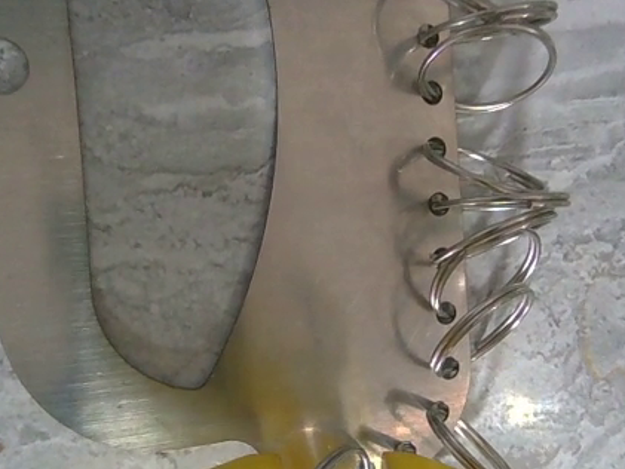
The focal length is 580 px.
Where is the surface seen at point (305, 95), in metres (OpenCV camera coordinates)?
(-0.001, -0.024, 0.101)

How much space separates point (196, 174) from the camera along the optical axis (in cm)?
9.7

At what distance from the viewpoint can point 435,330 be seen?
0.357 ft

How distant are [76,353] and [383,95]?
0.223ft

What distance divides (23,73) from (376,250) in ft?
0.208

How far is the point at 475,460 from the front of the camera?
110 millimetres

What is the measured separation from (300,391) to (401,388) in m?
0.020

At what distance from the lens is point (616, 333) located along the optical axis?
12.1 cm

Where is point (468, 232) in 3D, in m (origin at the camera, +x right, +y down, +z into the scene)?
(0.030, 0.000, 0.111)

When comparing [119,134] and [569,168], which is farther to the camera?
[569,168]

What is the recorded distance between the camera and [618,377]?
12.2 centimetres

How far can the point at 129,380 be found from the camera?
9.3cm

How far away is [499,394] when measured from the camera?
113 mm

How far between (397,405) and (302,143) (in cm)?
5.1

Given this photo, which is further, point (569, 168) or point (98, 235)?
point (569, 168)

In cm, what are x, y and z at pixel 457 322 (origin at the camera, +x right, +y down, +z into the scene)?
(2.8, 1.7, 11.0)

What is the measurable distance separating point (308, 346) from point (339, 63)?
5.0 cm

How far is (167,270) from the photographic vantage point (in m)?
0.095

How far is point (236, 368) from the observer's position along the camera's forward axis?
98mm

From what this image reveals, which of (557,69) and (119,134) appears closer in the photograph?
(119,134)

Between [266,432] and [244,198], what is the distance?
0.041 metres
